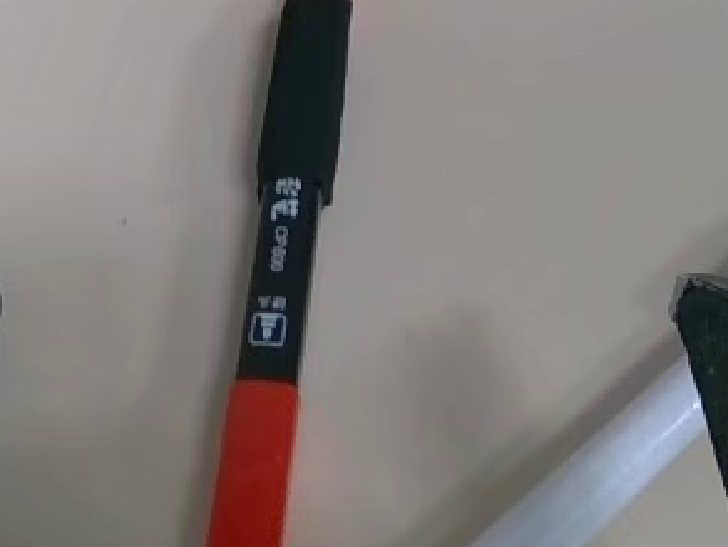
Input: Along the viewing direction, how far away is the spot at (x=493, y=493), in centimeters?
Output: 13.6 centimeters
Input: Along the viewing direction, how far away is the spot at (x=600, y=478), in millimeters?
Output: 137 millimeters
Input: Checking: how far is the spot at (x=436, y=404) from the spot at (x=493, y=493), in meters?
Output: 0.015 meters
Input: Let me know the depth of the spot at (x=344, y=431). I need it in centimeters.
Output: 14.0 centimeters
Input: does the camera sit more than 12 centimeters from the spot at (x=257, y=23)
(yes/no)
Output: yes
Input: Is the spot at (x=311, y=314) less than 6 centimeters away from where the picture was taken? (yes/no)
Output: no
